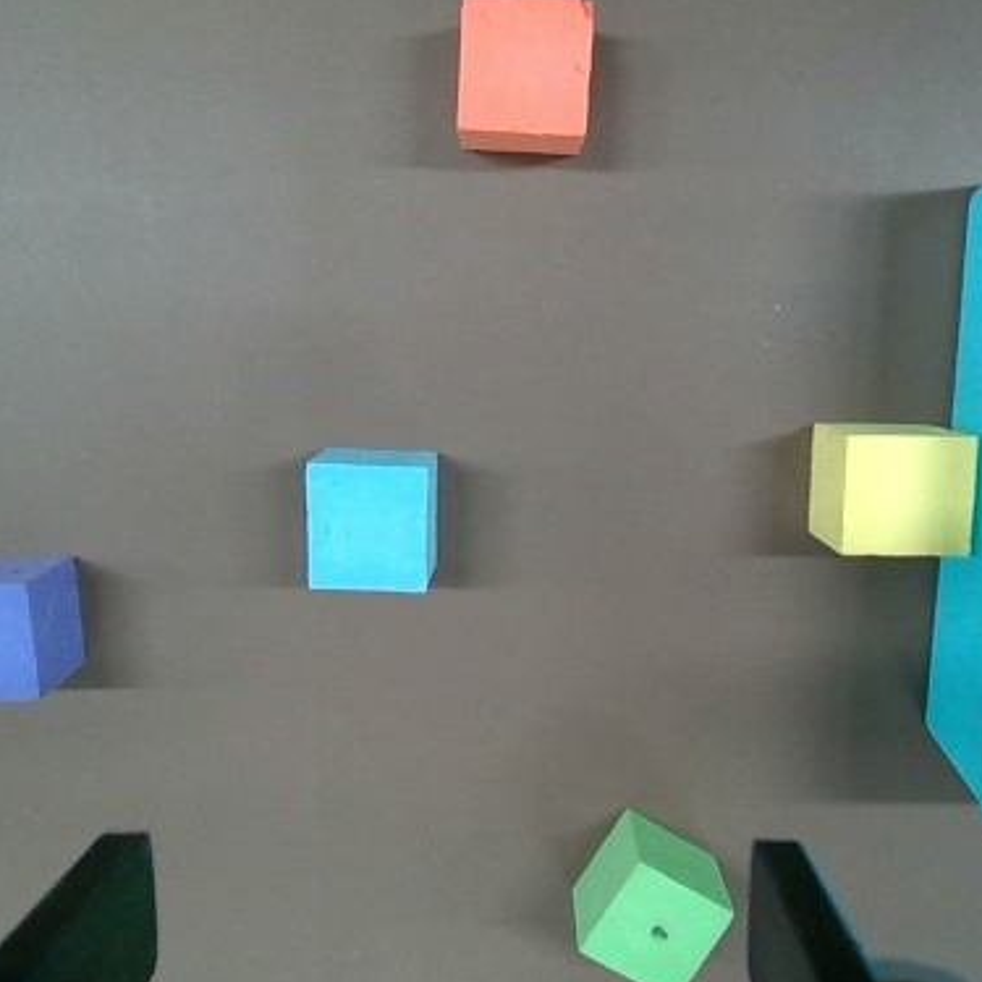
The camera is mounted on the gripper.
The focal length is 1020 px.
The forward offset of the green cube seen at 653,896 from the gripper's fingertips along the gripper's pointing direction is 14 in.
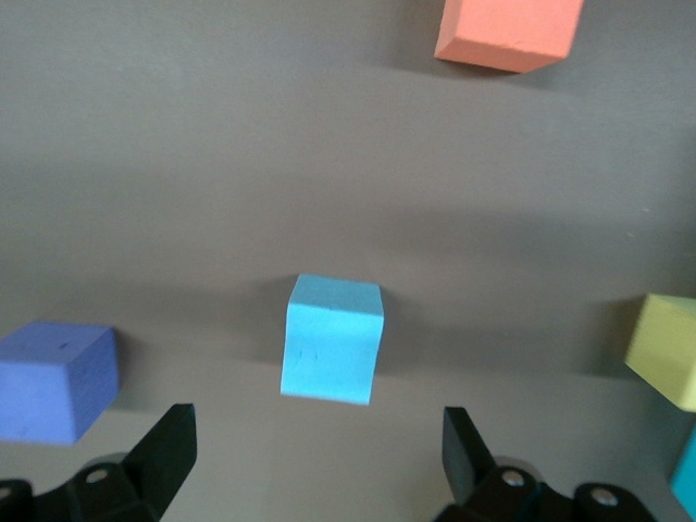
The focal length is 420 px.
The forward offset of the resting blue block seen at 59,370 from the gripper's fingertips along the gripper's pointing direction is 4 in.
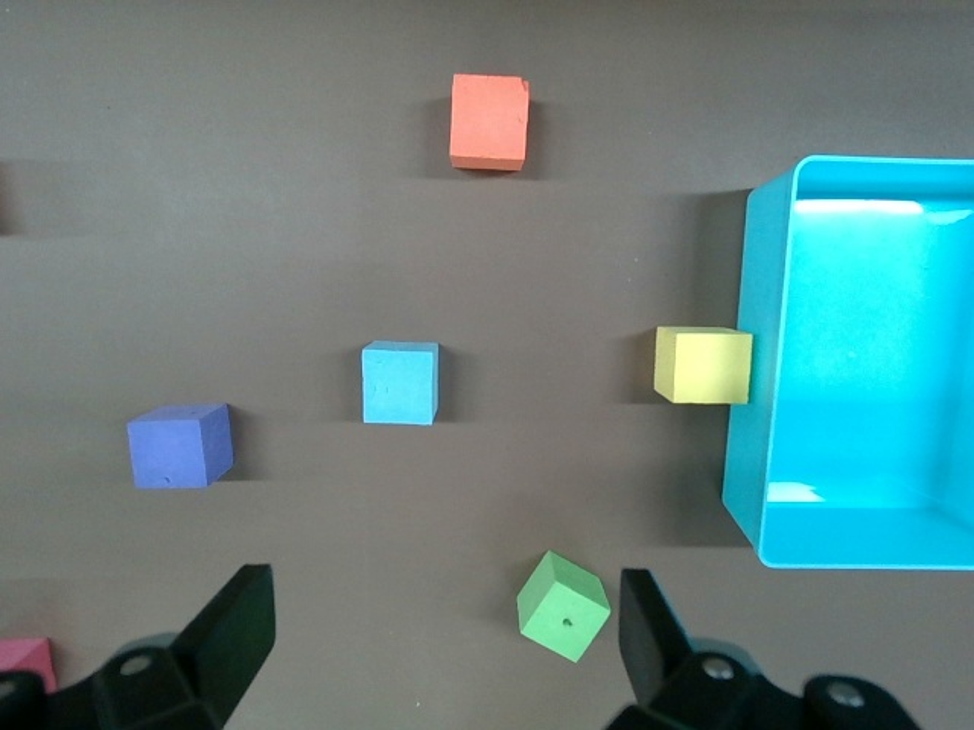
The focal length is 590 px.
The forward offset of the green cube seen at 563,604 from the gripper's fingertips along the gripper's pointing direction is 14 in.
